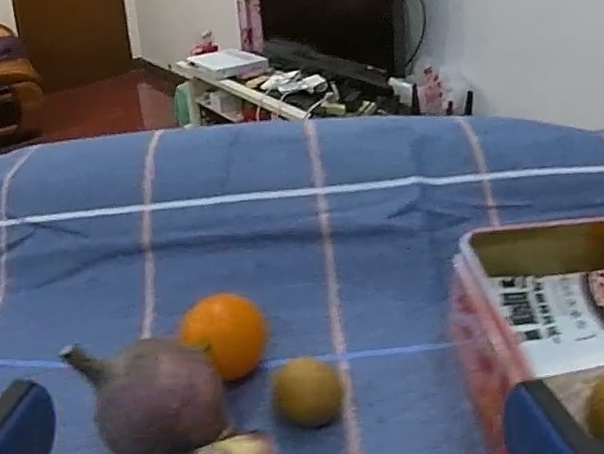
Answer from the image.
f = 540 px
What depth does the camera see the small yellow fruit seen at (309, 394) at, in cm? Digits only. 19.4
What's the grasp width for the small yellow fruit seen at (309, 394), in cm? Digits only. 2.6
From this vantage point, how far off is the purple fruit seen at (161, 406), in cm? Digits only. 16.5
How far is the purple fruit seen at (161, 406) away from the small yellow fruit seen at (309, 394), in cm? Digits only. 5.7
